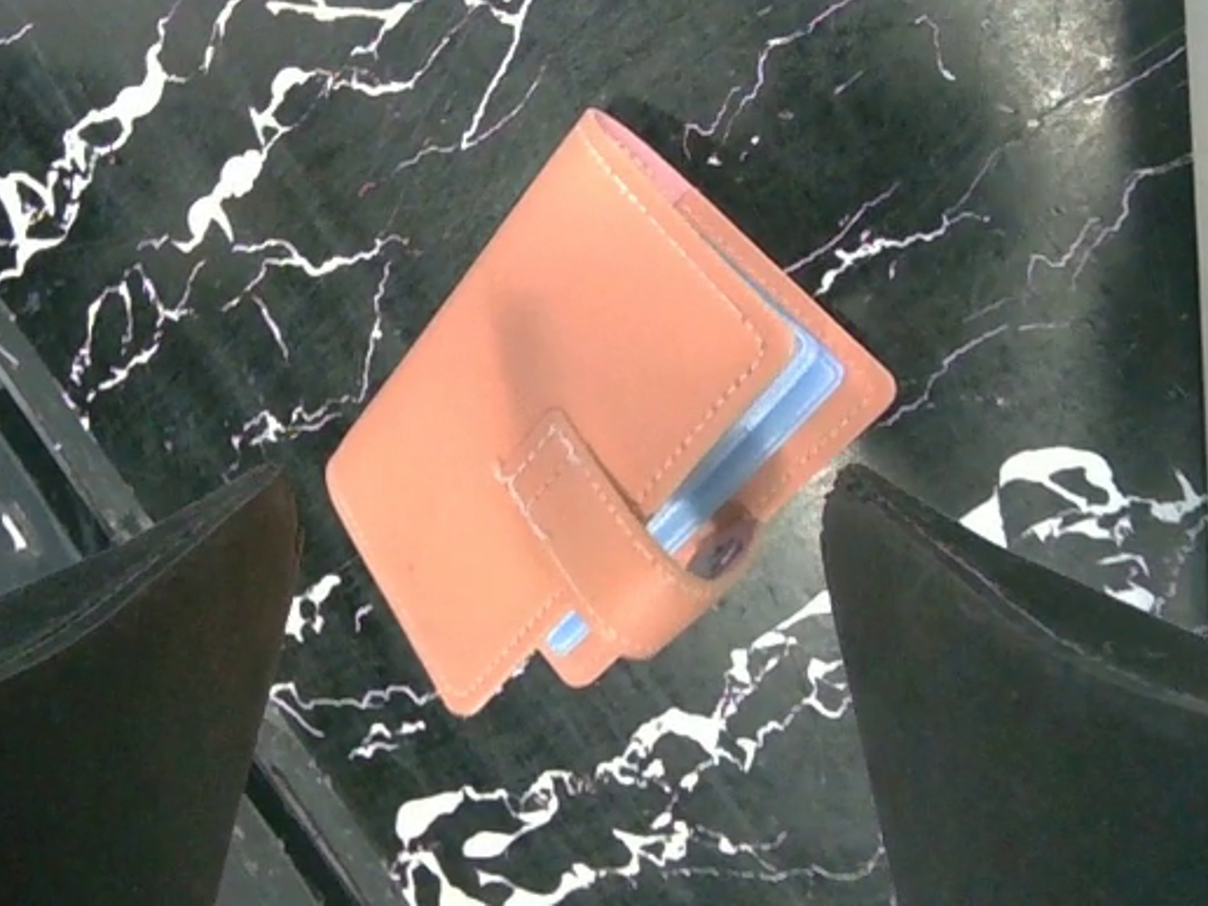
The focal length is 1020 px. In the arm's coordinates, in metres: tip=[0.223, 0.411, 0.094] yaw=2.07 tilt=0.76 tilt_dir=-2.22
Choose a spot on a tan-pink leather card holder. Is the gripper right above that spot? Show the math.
Tan-pink leather card holder: at (600, 349)
Where the gripper would land: (625, 428)
Error right in the picture ≈ -0.007 m
Error up in the picture ≈ 0.013 m
Picture right, in the arm's axes = (cos(yaw), sin(yaw)) = (cos(2.07), sin(2.07)) = (-0.479, 0.878)
Picture up, in the arm's axes = (-sin(yaw), cos(yaw)) = (-0.878, -0.479)
Move = error right × picture right + error up × picture up = -0.007 × (-0.479, 0.878) + 0.013 × (-0.878, -0.479) = (-0.008, -0.012) m
Target = tip + move = (0.223, 0.411) + (-0.008, -0.012) = (0.215, 0.399) m
Distance to move = √((-0.008)² + (-0.012)²) = 0.014 m
Lined up (within 0.02 m)? 0.014 < 0.02, so yes
